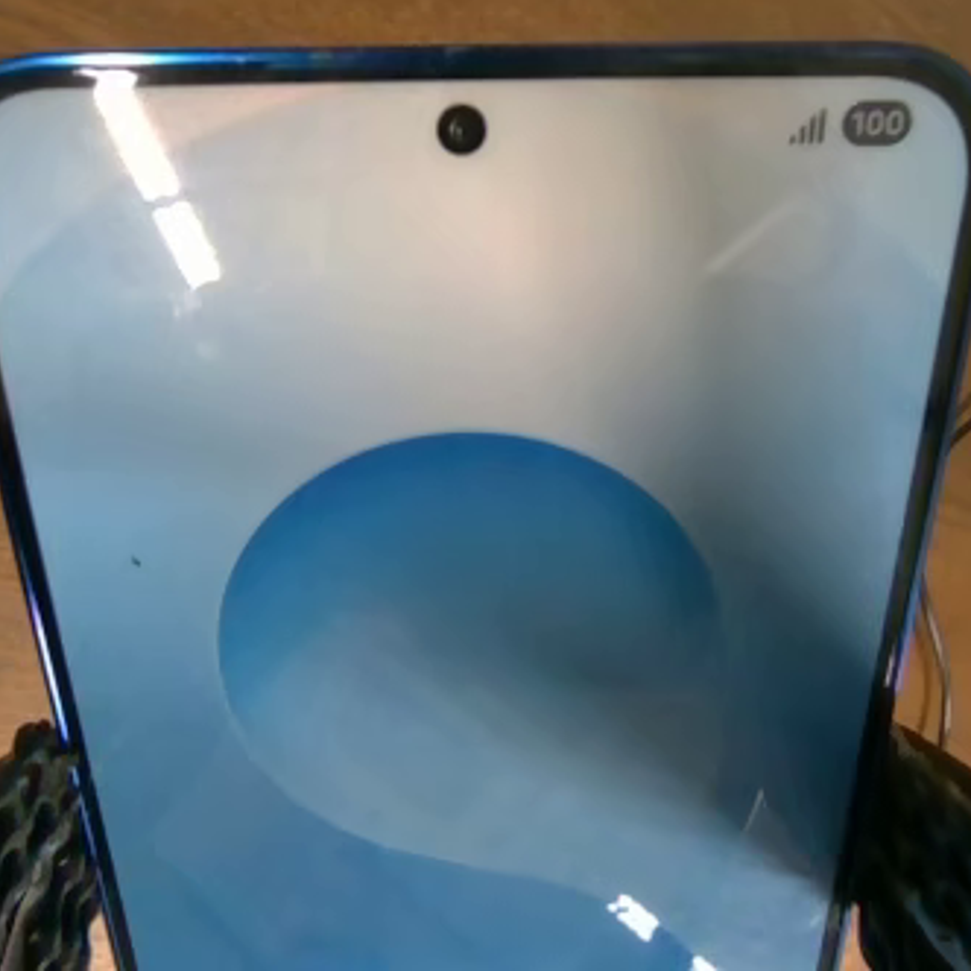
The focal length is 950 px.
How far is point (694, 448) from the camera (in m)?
0.078
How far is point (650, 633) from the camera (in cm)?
8.4
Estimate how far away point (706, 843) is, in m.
0.092
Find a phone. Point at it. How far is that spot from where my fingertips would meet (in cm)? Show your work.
Where the fingertips would meet: at (475, 781), depth: about 9.5 cm
Phone: at (466, 329), depth: about 7.5 cm
Forward = object depth - fingertip depth = 7.5 - 9.5 = -2.0 cm
Right of the fingertips: about 0.0 cm
Down from the fingertips: about -4.3 cm
Total distance = sqrt(forward^2 + right^2 + down^2) = sqrt((-2.0)^2 + 0.0^2 + (-4.3)^2) = 4.7 cm
